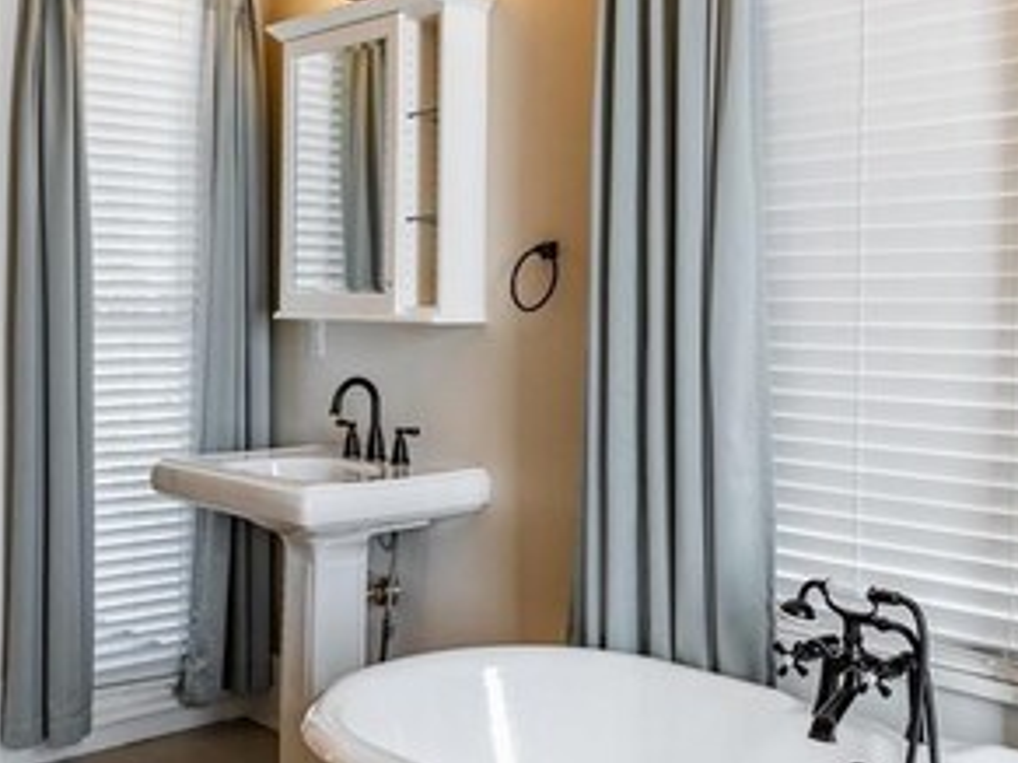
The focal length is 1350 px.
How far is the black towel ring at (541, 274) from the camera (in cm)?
335.6
